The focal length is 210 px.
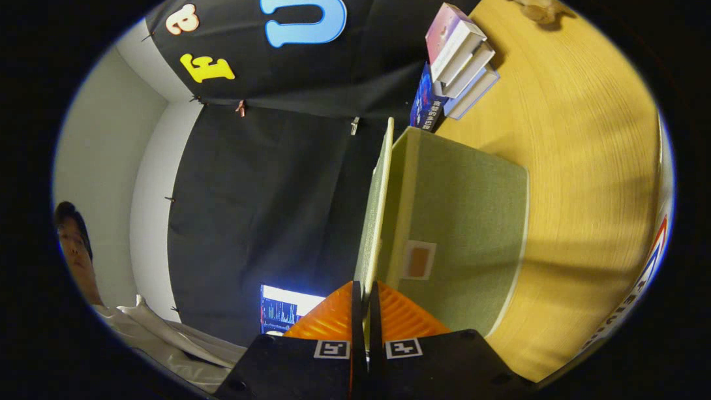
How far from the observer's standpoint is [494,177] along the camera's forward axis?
19.5cm

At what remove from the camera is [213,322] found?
904 millimetres

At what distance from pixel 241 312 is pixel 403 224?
126.3 cm

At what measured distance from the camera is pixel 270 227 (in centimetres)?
101.2

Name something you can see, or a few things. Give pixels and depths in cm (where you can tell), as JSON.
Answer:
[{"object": "wooden table", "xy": [583, 147]}, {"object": "single green storage box", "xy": [466, 233], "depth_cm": 18.5}]

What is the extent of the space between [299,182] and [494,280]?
972 mm

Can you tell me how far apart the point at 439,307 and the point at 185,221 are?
1.390 metres

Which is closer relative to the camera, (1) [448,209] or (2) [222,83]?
(1) [448,209]

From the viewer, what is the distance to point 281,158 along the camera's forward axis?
3.429ft

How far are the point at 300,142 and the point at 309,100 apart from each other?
10.35 inches

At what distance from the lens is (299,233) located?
1006mm

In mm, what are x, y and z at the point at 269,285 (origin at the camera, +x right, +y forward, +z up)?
(-418, 893, -468)

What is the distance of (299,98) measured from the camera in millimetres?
978

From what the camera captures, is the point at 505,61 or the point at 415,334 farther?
the point at 505,61

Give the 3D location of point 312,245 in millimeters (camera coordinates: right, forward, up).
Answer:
(-210, 996, -248)

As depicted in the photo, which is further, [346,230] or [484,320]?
[346,230]

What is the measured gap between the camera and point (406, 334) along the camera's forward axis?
7.5 cm

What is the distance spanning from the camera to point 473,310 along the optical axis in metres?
0.179
